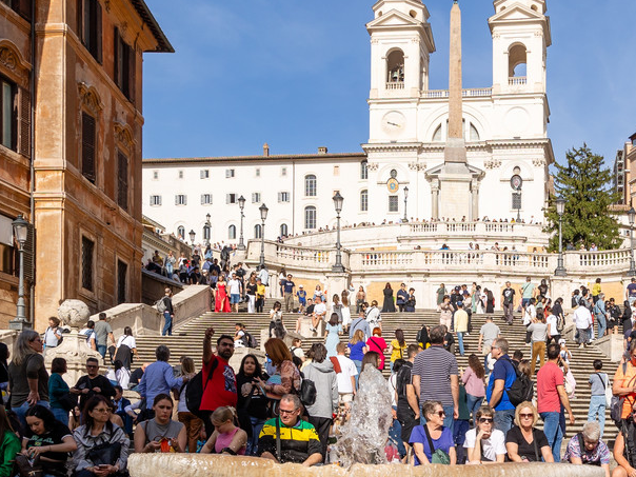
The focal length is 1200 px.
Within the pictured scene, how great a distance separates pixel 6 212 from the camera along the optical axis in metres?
25.7

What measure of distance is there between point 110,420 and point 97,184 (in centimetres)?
1945

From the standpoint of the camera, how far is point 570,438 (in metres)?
12.5

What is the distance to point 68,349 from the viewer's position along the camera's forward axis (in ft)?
67.2

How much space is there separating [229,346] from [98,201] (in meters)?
17.8

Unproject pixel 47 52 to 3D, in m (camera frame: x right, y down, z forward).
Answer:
(-6.12, -4.23, 27.65)

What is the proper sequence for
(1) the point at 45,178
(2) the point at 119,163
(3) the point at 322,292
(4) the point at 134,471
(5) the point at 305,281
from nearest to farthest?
(4) the point at 134,471 < (1) the point at 45,178 < (2) the point at 119,163 < (3) the point at 322,292 < (5) the point at 305,281

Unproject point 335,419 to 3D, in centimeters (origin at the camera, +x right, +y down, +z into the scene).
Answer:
(21, 220, 1464)

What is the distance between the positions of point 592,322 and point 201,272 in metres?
22.4

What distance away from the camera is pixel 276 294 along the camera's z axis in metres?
46.3

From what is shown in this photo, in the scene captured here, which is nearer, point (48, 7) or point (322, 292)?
point (48, 7)

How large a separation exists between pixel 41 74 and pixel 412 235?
150ft

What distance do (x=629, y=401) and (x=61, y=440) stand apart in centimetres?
606

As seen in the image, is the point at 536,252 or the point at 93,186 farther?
the point at 536,252

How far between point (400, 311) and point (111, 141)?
1058 cm

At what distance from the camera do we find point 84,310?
941 inches

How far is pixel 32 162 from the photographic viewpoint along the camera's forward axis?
2707cm

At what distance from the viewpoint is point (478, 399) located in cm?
1568

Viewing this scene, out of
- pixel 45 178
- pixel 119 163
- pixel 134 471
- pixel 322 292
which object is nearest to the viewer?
pixel 134 471

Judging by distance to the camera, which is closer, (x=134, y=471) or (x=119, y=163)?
(x=134, y=471)

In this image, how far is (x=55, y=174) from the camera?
27.2 metres

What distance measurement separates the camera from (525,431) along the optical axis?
1215 centimetres

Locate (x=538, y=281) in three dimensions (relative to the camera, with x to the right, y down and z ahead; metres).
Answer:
(9.30, 1.82, 50.30)
